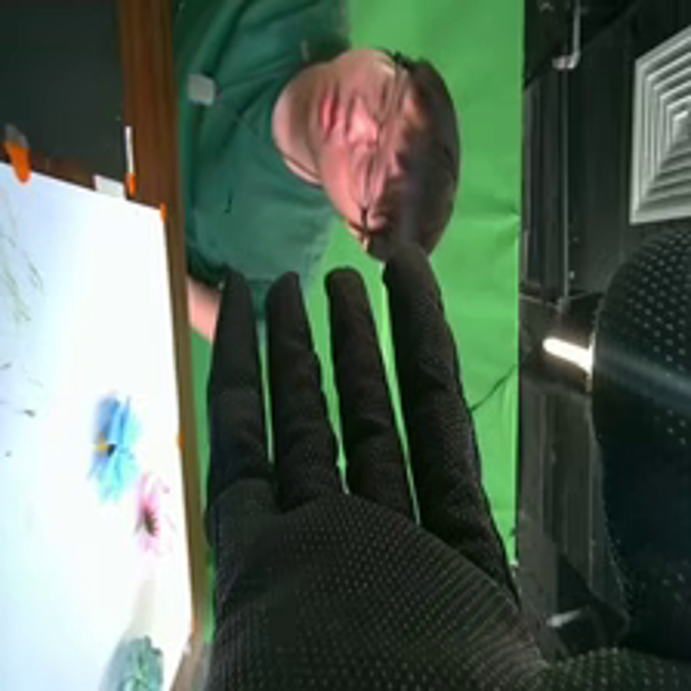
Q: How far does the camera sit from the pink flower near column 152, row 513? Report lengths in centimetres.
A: 33 centimetres.
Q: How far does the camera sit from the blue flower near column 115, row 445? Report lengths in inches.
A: 11 inches.
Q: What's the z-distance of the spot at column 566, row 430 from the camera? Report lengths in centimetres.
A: 265 centimetres.
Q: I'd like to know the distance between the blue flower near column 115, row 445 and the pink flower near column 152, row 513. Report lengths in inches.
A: 3 inches.
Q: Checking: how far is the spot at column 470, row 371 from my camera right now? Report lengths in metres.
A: 1.55 metres.
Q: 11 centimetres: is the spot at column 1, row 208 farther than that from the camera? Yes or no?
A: Yes.
